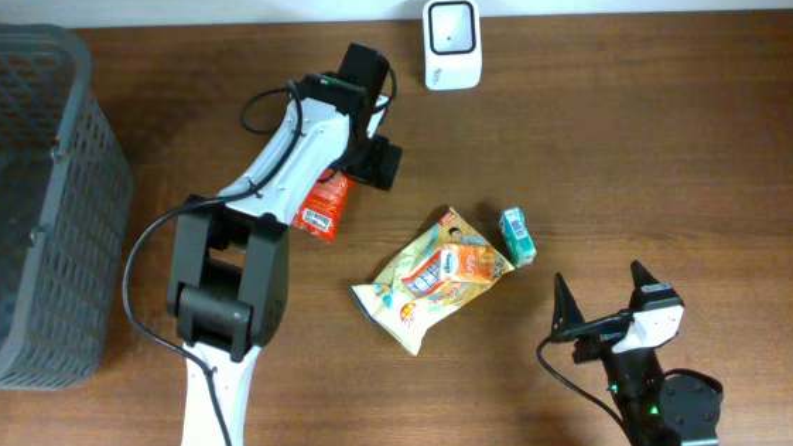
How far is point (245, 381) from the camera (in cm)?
63.4
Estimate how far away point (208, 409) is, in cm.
61.3
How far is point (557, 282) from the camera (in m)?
0.76
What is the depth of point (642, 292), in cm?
77.0
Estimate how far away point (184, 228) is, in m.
0.54
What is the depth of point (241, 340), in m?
0.56
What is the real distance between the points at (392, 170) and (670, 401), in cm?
45.0
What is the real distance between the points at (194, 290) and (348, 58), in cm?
34.3
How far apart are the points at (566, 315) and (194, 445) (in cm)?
41.0
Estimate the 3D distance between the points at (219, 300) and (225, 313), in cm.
1.2
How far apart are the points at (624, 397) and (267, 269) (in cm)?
41.3
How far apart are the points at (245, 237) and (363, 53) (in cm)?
30.1
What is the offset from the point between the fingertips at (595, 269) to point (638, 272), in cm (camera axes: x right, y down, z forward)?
4.9, 0.3, -0.4
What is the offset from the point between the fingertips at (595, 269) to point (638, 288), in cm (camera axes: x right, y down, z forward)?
5.2, 2.2, 0.3
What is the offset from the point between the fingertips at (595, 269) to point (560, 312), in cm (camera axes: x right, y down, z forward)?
-4.6, 4.8, -1.6
